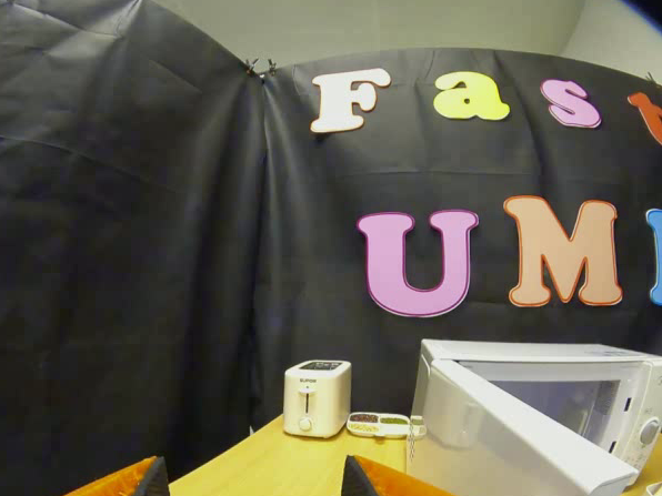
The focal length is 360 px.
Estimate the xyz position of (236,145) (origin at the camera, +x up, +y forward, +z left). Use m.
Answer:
(0.348, 0.981, 0.261)

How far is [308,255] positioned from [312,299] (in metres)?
0.138

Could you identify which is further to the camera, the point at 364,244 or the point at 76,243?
the point at 364,244

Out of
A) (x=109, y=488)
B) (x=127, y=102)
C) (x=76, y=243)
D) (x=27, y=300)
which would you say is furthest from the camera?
(x=127, y=102)

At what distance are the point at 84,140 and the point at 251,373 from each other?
78.0 cm

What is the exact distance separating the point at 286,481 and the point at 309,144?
1020mm

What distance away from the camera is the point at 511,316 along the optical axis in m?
0.783

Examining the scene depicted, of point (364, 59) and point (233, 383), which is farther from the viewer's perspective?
point (364, 59)

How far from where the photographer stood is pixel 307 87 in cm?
118.5

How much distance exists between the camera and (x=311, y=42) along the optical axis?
1.278m

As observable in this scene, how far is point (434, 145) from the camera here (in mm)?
953

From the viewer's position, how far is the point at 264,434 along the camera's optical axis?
2.091 feet

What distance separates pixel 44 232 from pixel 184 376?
1.463ft

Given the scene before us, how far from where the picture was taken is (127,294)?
560 millimetres

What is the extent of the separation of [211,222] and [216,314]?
0.254 metres

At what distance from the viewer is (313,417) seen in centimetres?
64.2

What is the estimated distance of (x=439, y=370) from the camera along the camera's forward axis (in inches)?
15.48

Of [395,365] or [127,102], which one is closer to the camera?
[127,102]

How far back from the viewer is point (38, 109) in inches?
16.36

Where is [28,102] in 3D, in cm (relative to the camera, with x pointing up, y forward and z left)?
(32.3, 39.6, 47.9)

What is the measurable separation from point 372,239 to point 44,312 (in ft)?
2.552

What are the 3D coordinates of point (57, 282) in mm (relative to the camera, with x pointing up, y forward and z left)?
(-45, 432, 423)

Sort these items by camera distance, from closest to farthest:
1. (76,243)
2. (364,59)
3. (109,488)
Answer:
(109,488) < (76,243) < (364,59)
